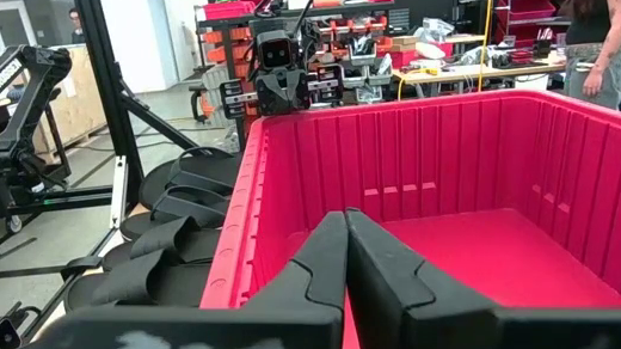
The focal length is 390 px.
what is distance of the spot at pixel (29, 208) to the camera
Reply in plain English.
Close to 82.9 cm.
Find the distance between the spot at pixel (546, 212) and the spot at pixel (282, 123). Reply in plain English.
roughly 38.3 cm
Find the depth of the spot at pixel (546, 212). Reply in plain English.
The camera is 53.4 cm from the spot at pixel (546, 212).
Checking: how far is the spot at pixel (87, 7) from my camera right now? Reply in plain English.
I'd say 68.4 cm.
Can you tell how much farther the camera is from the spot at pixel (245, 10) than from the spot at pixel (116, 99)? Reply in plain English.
The spot at pixel (245, 10) is 198.4 cm farther back.
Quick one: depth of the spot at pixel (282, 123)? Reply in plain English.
Depth: 51.8 cm.
